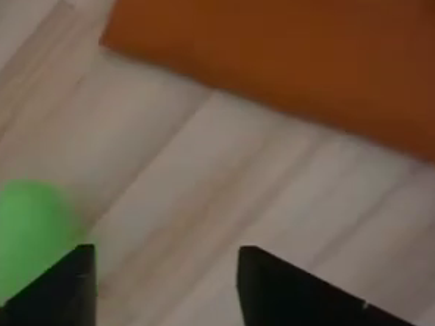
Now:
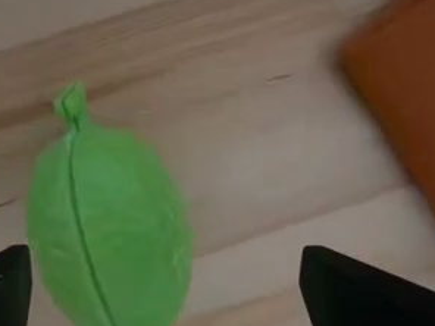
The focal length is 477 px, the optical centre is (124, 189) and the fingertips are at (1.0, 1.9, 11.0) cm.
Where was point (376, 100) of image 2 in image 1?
[143, 54]
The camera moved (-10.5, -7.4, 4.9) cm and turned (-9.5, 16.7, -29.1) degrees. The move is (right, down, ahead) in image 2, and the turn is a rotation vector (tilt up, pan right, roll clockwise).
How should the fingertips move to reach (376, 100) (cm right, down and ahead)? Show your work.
In image 1: (143, 54)
Lens distortion: small
Without the rotation = (143, 54) rotated by (9.5, -16.7, 29.1) degrees = (94, -42)
Disparity in x = 94 - 376 = -282 px
Pixels from centre = 94 - 124 = -30 px
Depth = (focal length * move right - pixels from centre * move ahead) / disparity = (477 * (-10.5) - (-30) * 4.9) / (-282) = (-5008.5 - (-147)) / (-282) = -4861.5 / (-282) = 17.2 cm
Right of the camera = (x - centre x) * depth / focal length = (376 - 124) * 17.2 / 477 = 9.1 cm
Down from the camera = (y - centre y) * depth / focal length = (100 - 189) * 17.2 / 477 = -3.2 cm
Offset = (right, down, depth) - fingertips = (9.1, -3.2, 17.2) - (1.0, 1.9, 11.0) = (8.1, -5.1, 6.2) cm
Between the fingers? no
